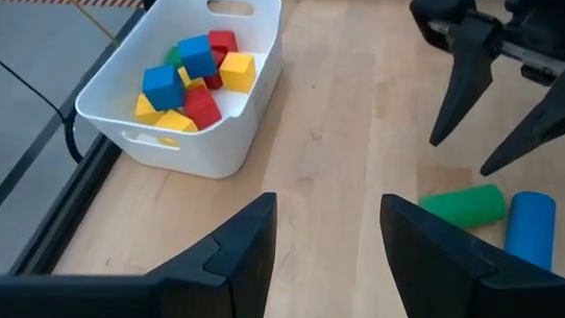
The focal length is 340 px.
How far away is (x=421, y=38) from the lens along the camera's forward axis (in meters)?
0.41

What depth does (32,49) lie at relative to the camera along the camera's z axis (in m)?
2.03

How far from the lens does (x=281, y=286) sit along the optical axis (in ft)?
0.87

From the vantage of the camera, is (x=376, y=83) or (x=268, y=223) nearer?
(x=268, y=223)

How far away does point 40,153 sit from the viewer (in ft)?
5.08

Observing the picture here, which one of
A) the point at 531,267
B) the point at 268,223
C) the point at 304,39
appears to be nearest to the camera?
the point at 531,267

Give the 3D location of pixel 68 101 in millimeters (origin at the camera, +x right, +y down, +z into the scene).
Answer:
(-1063, -286, 1719)

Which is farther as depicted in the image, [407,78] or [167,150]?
[407,78]

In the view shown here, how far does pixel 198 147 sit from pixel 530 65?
0.818 ft

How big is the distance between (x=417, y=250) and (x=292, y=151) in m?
0.26

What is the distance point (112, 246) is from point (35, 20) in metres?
2.58

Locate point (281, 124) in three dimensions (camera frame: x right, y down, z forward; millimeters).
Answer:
(0, -36, 356)

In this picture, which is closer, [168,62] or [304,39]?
[168,62]

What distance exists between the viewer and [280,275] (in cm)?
27.0

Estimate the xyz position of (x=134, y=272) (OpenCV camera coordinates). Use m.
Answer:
(-0.122, 0.094, 0.287)

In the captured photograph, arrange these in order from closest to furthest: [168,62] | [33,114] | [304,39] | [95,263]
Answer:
[95,263] → [168,62] → [304,39] → [33,114]

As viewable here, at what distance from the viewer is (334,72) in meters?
0.39

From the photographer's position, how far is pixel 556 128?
7.65 inches

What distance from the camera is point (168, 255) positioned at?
292 mm

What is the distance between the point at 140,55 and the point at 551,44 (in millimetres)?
345

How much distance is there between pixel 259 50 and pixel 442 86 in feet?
0.70

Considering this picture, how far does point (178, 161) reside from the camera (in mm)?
311

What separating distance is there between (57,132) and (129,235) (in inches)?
62.87
